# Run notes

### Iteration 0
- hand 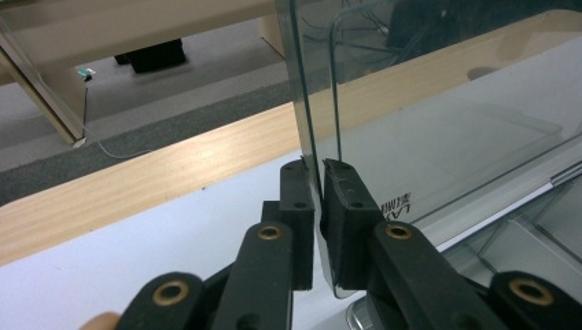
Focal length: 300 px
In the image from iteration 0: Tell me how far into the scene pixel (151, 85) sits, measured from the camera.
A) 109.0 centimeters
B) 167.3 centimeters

B) 167.3 centimeters

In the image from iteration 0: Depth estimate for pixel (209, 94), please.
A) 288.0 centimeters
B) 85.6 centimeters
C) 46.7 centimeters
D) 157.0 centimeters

D) 157.0 centimeters


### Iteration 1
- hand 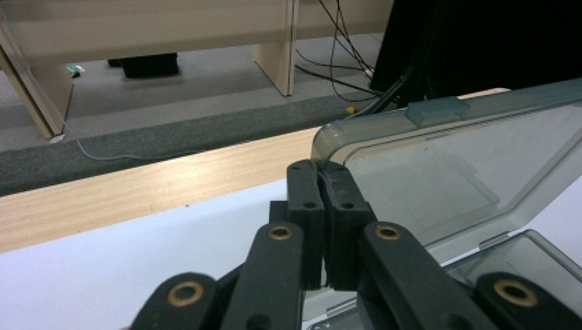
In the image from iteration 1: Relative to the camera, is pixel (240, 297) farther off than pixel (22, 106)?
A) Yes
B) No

B) No

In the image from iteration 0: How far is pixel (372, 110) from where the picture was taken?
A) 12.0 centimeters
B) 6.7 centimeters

A) 12.0 centimeters

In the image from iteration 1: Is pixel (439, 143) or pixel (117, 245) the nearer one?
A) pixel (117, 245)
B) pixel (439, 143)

B) pixel (439, 143)

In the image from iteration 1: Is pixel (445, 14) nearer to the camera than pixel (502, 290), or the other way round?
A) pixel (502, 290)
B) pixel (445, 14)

A) pixel (502, 290)

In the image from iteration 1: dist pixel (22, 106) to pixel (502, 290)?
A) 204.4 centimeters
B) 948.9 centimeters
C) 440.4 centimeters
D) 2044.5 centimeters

A) 204.4 centimeters

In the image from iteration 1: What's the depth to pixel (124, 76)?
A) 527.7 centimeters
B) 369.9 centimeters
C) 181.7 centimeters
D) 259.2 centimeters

C) 181.7 centimeters

